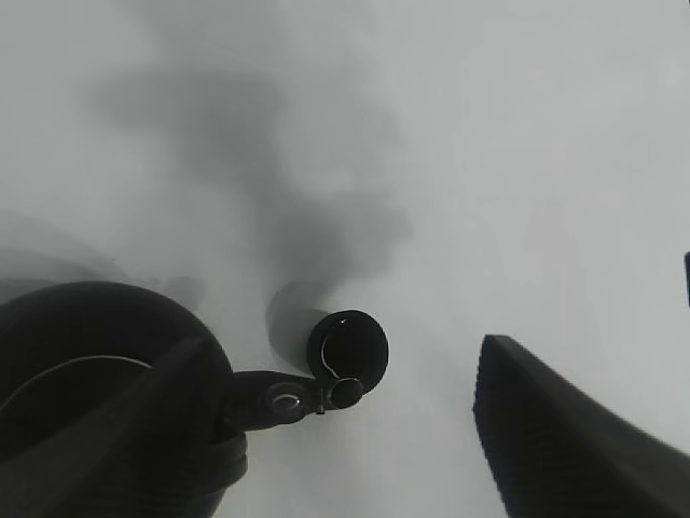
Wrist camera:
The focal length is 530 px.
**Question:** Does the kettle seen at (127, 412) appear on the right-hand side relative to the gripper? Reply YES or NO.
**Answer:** NO

